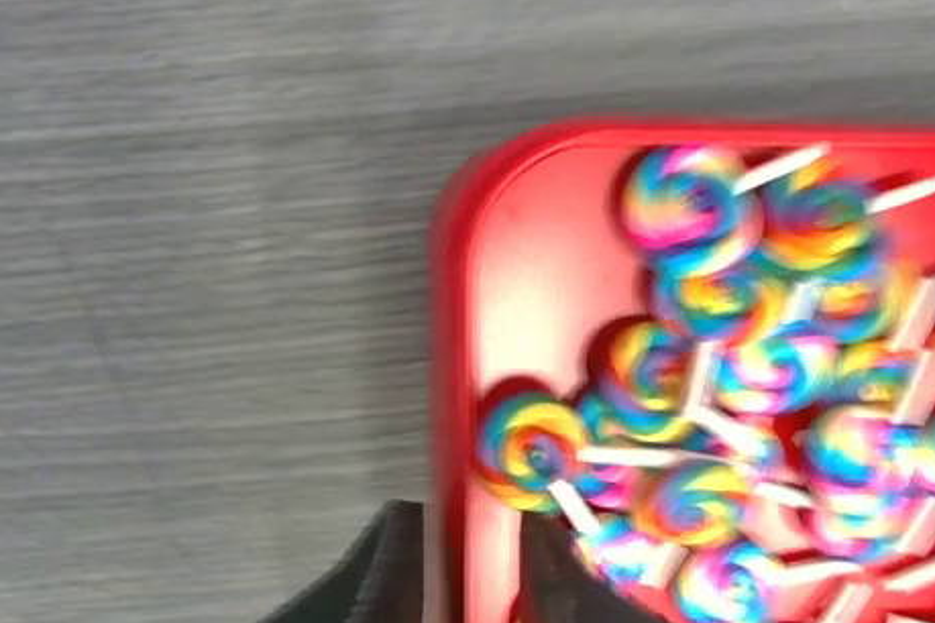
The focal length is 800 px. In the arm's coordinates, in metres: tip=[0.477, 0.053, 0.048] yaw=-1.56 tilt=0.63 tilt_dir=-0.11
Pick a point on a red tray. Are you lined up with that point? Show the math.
Red tray: at (536, 265)
Going straight down, the gripper lands at: (462, 487)
Gap right in the picture ≈ 0.016 m
Gap up in the picture ≈ 0.045 m
Picture right, in the arm's axes = (cos(yaw), sin(yaw)) = (cos(-1.56), sin(-1.56)) = (0.011, -1.000)
Picture up, in the arm's axes = (-sin(yaw), cos(yaw)) = (1.000, 0.011)
Move = gap right × picture right + gap up × picture up = 0.016 × (0.011, -1.000) + 0.045 × (1.000, 0.011) = (0.045, -0.016) m
New position = tip + move = (0.477, 0.053) + (0.045, -0.016) = (0.522, 0.037) m
Distance to move = √(0.045² + (-0.016)²) = 0.048 m
Lined up (within 0.02 m)? 0.048 ≥ 0.02, so no
